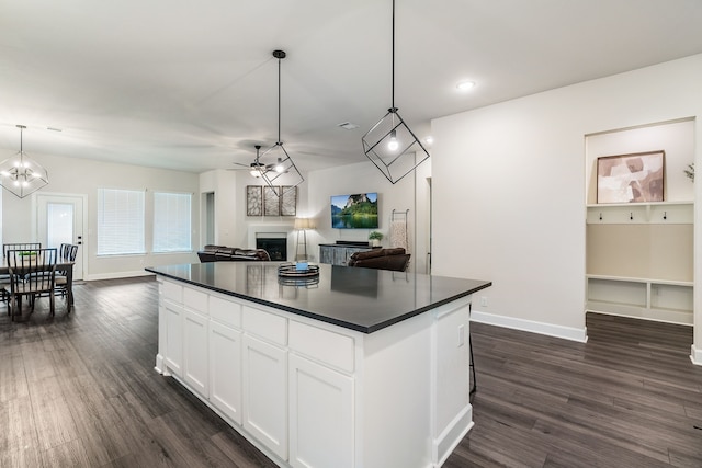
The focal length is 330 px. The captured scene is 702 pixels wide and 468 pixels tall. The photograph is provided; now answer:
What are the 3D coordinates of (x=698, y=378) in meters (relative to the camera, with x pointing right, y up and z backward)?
(2.85, -1.19, -2.73)

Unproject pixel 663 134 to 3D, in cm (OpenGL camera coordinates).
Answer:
(397, 127, -423)

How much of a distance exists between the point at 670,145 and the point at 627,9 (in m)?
2.80

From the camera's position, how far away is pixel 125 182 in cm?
810

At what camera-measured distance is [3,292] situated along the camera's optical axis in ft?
16.0

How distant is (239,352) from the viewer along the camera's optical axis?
1.96 meters

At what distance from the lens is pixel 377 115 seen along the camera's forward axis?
461 cm

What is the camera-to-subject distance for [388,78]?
347 cm

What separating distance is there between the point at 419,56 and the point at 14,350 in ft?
16.2

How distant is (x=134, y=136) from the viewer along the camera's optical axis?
5555 millimetres

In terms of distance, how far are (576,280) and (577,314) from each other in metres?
0.37

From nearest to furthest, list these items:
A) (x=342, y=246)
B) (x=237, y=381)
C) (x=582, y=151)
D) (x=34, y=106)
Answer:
(x=237, y=381), (x=582, y=151), (x=34, y=106), (x=342, y=246)

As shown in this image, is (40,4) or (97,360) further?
(97,360)

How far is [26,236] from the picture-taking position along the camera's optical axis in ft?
22.3

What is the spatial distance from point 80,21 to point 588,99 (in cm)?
464

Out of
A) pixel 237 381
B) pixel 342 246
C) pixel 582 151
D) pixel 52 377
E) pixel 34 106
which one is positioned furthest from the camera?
pixel 342 246

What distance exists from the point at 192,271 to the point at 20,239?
6599 millimetres

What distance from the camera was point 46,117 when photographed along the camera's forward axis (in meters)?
4.62

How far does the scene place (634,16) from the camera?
2.44 metres

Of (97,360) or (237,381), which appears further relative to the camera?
(97,360)

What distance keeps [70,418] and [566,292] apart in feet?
14.8

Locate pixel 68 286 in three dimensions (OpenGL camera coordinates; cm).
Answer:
(-420, -78, -493)

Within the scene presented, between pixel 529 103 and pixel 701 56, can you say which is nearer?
pixel 701 56
